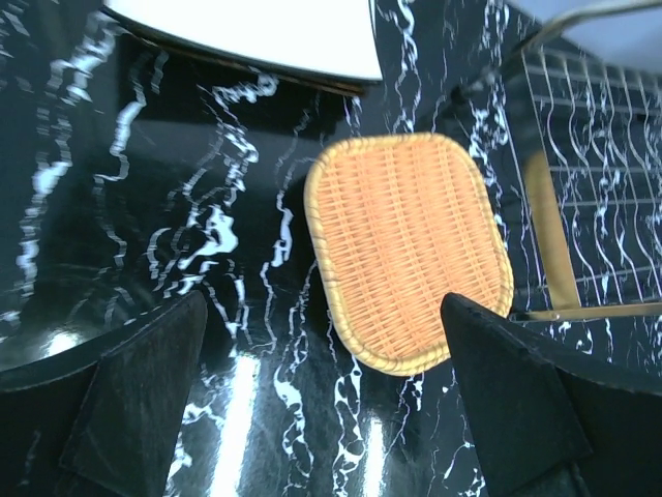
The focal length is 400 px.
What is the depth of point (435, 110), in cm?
44.8
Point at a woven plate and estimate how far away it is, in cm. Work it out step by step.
Position in the image: (405, 233)
Edges: (377, 138), (441, 361)
Span in pixels = √((441 - 377)² + (361 - 138)²) = 232 px
True span ≈ 20.2 cm
Depth = focal length · true span / span in pixels = 400 · 20.2 / 232 = 34.8 cm
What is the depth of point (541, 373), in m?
0.082
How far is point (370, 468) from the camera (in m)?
0.344
